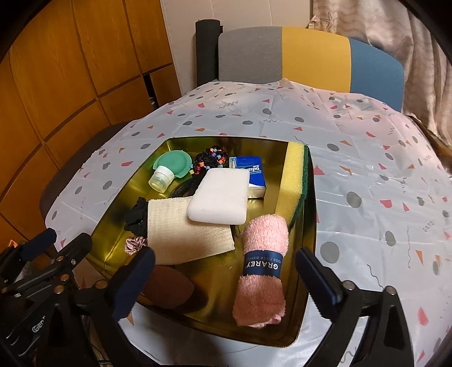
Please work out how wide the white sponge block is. 5.5 cm
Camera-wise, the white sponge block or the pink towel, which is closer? the pink towel
